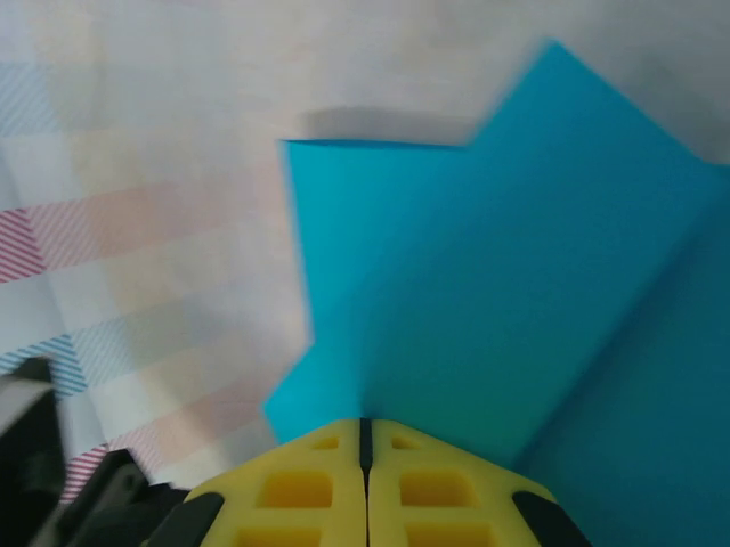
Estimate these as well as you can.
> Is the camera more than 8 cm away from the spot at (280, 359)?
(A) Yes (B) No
A
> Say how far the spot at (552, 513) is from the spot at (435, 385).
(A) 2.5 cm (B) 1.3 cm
A
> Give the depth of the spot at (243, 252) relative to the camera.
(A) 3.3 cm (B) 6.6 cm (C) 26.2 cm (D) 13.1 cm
D
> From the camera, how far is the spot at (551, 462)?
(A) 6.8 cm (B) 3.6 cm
A
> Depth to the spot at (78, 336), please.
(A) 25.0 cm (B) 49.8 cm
B
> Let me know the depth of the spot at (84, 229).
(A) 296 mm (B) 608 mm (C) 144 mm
A
